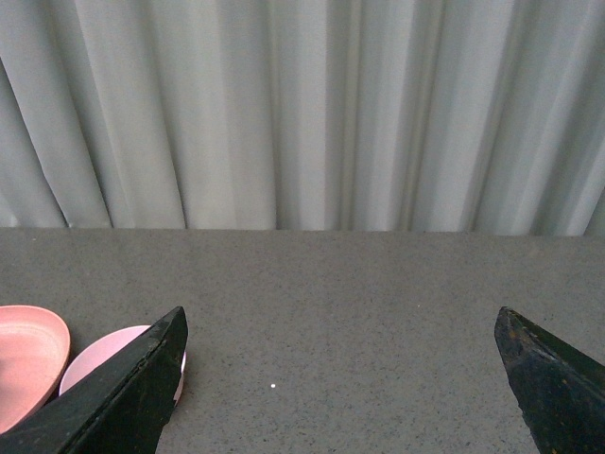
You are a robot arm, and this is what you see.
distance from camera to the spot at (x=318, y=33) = 55 cm.
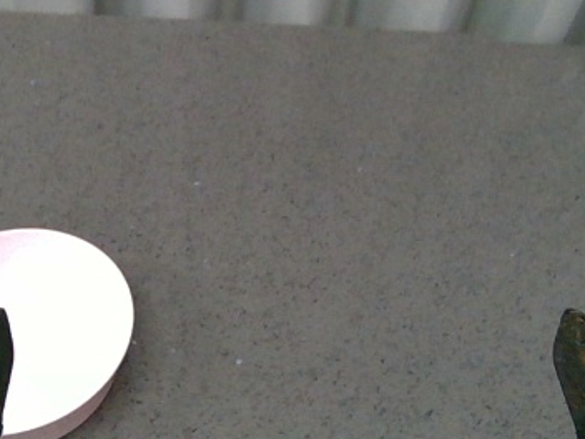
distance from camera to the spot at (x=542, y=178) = 54 cm.
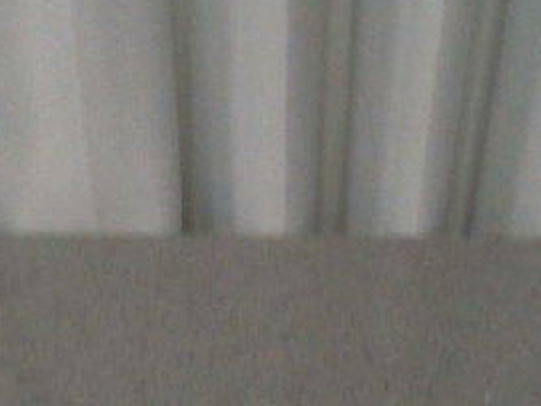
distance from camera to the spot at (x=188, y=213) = 73 cm.
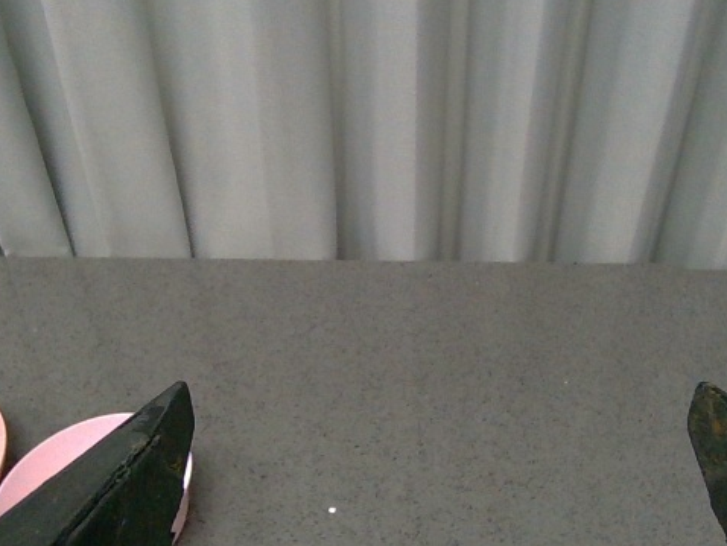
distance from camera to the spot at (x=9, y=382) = 55 cm.
